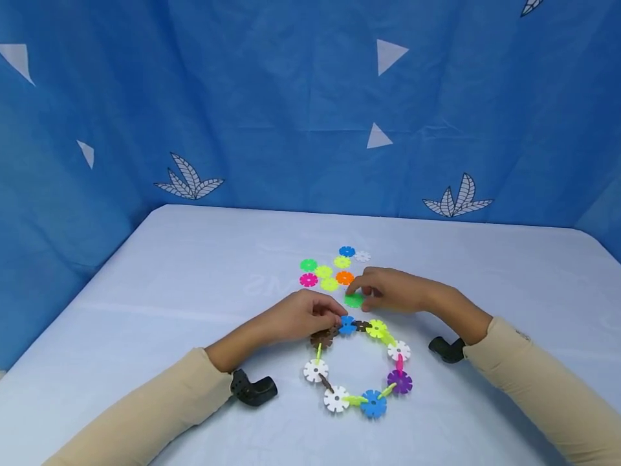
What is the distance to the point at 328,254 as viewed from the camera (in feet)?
1.927

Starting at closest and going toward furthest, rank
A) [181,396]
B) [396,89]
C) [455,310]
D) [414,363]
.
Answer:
[181,396] < [455,310] < [414,363] < [396,89]

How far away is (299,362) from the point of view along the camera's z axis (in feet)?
1.377

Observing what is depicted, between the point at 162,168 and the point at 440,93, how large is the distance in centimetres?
56.6

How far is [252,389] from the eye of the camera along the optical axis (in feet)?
1.198

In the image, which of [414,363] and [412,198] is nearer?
[414,363]

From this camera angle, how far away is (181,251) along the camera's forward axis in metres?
0.583

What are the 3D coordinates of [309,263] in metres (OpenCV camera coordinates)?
(-0.002, 0.065, 0.567)

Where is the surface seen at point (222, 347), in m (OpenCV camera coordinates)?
(-0.106, 0.153, 0.365)

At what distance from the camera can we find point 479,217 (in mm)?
666

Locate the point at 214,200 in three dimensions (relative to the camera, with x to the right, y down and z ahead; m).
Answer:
(-0.220, -0.084, 0.701)

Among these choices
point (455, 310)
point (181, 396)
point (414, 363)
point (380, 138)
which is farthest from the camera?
point (380, 138)

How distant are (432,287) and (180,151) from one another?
551 millimetres

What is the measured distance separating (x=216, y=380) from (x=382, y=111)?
52.0 centimetres

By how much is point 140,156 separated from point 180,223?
0.544ft

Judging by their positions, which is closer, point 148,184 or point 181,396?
point 181,396

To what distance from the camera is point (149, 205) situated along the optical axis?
69.1cm

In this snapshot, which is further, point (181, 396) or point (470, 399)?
point (470, 399)

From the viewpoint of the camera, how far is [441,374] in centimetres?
39.8

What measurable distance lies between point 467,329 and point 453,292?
0.055 m

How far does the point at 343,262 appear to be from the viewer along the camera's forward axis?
0.571m

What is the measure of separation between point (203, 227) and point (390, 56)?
49.6 cm

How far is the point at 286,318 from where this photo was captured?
15.74 inches
